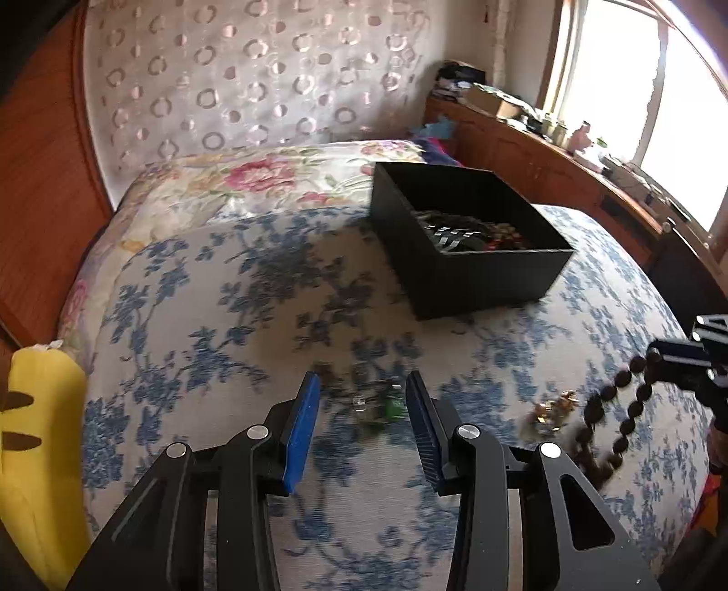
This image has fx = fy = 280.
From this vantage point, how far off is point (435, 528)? 10 cm.
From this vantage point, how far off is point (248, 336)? 16 cm.
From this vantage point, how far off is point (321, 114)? 159 cm.
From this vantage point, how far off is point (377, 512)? 11 cm.
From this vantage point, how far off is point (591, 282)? 24 cm.
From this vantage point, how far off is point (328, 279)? 20 cm.
